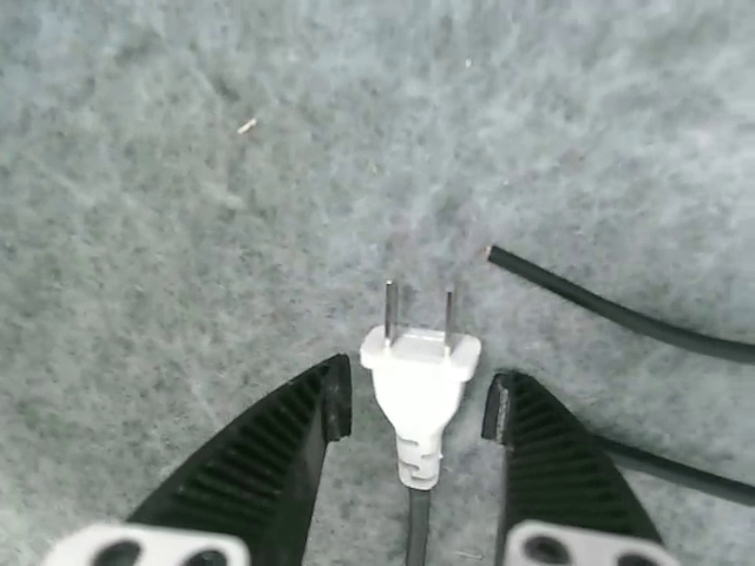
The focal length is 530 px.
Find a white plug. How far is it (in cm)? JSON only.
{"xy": [422, 368], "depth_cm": 11.5}
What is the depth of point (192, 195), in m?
0.12
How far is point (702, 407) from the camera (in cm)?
11.7
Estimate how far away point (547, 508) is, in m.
0.08
